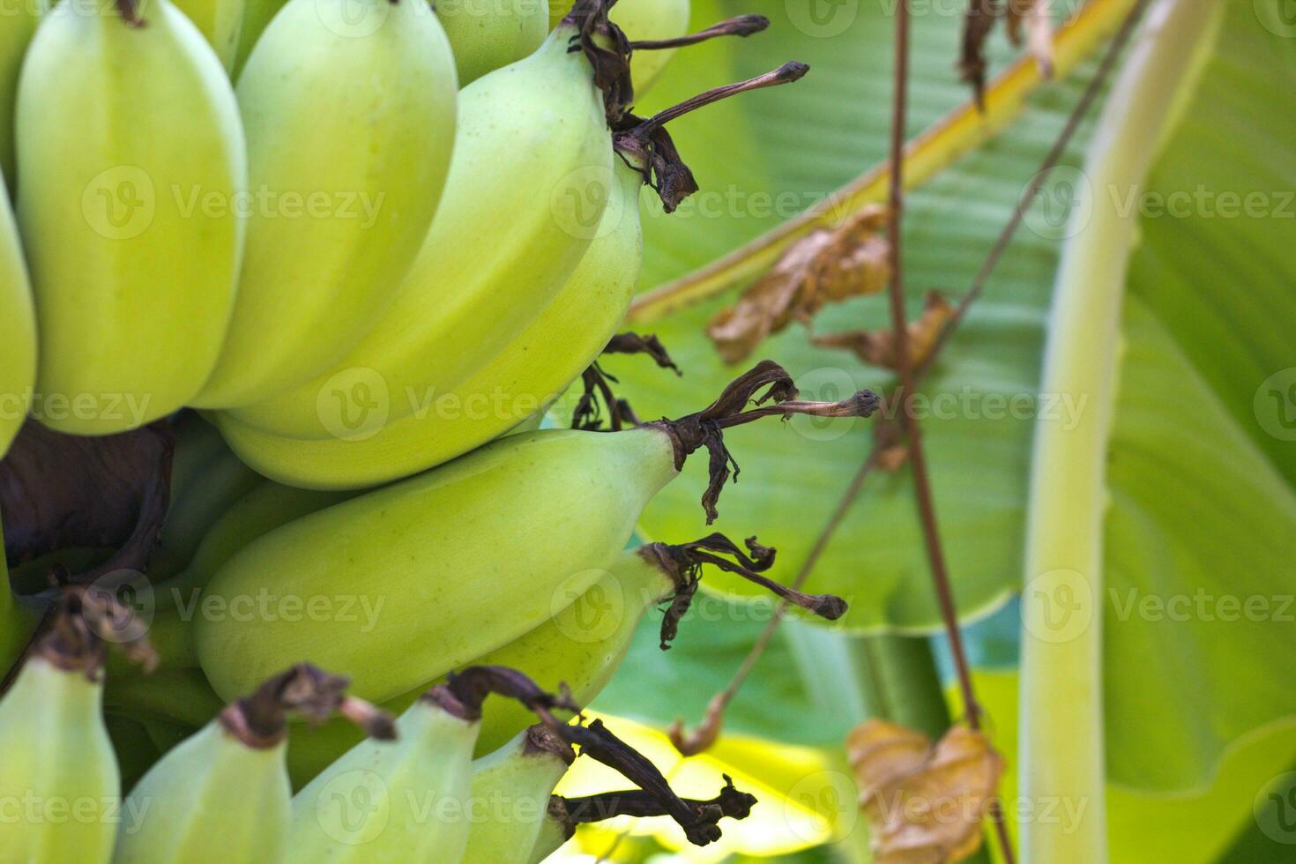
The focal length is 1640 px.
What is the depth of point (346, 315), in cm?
29.6
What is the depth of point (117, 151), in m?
0.276
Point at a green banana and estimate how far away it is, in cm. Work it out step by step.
Pixel: (464, 548)
Opposite edges: (200, 657), (868, 392)
Size in pixels = √((868 − 200)² + (657 − 392)²) = 719 px
True size ≈ 14.0 cm
Distance from the camera = focal length × true size / size in pixels = 1640 × 14.0 / 719 = 31.9 cm
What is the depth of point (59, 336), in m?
0.283
